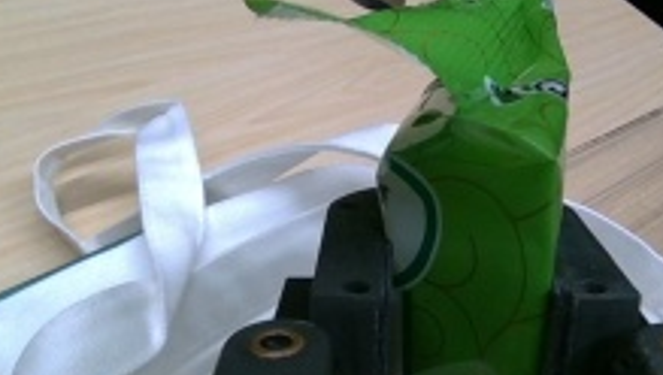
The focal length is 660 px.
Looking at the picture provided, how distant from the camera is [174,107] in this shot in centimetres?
31.1

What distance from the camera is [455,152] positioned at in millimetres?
79

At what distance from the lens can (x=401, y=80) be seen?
1.500 feet

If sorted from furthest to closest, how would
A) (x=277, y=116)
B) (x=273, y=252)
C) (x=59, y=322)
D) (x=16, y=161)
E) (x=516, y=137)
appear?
(x=277, y=116) → (x=16, y=161) → (x=273, y=252) → (x=59, y=322) → (x=516, y=137)

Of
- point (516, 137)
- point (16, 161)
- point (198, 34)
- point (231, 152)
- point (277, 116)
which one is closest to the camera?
point (516, 137)

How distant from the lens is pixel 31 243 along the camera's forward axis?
317 millimetres

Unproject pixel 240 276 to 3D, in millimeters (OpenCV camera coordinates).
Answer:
(-31, 31, 230)

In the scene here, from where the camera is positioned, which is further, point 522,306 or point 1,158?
point 1,158

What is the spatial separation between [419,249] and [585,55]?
504 millimetres

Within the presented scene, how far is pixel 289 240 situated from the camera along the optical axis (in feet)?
0.79

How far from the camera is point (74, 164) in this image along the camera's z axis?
0.35 meters

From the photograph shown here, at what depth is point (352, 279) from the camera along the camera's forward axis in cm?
8.3

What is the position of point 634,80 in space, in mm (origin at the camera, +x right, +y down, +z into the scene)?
(250, -89, 526)

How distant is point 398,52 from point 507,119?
0.41 m

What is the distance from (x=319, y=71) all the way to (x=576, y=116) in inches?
7.56

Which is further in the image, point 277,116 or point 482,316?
point 277,116

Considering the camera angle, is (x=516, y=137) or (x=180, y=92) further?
(x=180, y=92)

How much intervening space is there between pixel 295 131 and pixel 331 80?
0.06m

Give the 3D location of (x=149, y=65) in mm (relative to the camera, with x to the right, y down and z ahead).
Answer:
(-107, -73, 415)

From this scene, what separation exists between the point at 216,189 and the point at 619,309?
19.8 cm

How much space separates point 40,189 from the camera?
1.017 feet

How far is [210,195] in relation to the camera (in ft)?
0.84

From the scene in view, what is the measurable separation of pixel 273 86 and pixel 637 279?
257 millimetres
